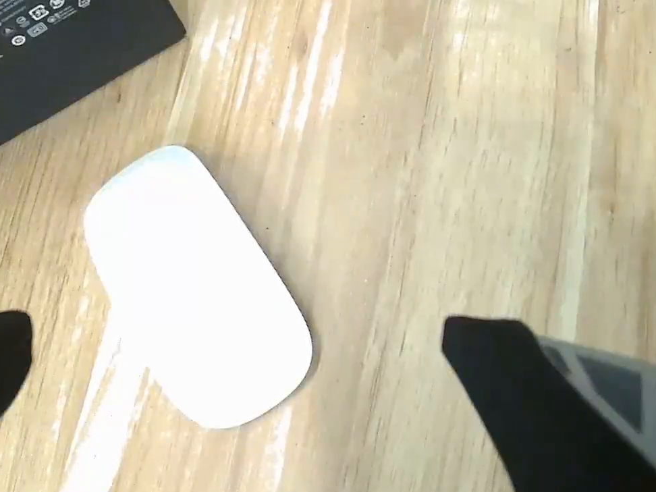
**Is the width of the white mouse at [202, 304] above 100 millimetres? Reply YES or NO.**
NO

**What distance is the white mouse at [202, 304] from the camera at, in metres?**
0.247 metres

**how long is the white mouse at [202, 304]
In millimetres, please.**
112 millimetres

